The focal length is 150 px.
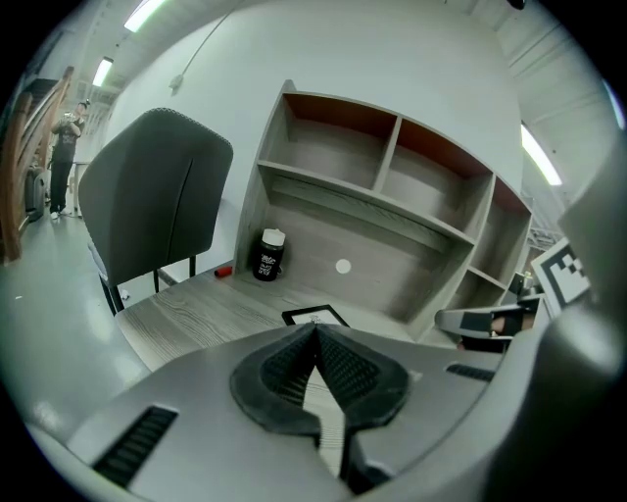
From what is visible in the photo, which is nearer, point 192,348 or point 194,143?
point 192,348

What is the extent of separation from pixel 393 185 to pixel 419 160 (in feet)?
0.418

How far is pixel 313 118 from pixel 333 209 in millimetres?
307

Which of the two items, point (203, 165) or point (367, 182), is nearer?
point (203, 165)

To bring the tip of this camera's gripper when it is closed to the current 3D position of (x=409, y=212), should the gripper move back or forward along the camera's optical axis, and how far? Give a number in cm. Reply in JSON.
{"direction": "forward", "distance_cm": 19.4}

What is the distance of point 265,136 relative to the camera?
316 millimetres

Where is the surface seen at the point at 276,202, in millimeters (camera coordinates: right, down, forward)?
(-124, -164, 479)

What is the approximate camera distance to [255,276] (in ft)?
1.481

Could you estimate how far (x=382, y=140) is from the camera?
36.9 centimetres

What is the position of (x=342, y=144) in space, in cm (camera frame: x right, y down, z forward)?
(9.0, -33.0, 39.7)

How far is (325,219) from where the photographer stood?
46.2 centimetres

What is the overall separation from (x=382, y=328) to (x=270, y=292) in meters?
0.356

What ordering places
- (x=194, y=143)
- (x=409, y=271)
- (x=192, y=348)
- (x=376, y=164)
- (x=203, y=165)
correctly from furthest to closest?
(x=409, y=271)
(x=376, y=164)
(x=203, y=165)
(x=194, y=143)
(x=192, y=348)

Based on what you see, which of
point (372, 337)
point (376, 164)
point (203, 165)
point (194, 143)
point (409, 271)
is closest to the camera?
point (372, 337)

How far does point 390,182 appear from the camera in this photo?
15.66 inches

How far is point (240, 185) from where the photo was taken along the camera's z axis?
495 mm

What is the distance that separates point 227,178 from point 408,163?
637 millimetres

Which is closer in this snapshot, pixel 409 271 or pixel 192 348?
pixel 192 348

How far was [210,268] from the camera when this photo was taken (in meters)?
0.608

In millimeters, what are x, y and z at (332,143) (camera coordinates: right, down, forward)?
(60, -335, 402)

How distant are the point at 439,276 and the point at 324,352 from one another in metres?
0.487

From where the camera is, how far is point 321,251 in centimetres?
48.9

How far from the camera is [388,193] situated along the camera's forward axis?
40.7 centimetres

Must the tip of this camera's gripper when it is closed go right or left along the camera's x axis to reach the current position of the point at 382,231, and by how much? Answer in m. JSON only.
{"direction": "right", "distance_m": 0.208}

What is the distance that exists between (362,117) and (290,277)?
55.0cm

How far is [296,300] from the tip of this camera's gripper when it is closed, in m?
0.327

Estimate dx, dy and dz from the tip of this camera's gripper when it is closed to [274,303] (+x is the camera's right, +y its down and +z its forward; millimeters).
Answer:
(-111, 87, 265)
